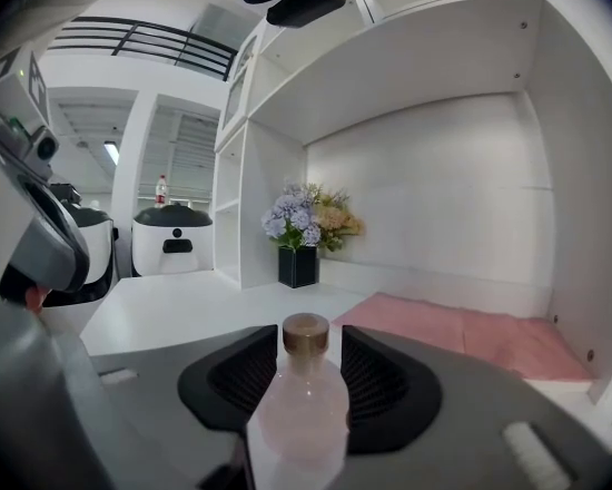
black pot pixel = (300, 266)
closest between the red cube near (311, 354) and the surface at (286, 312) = not visible
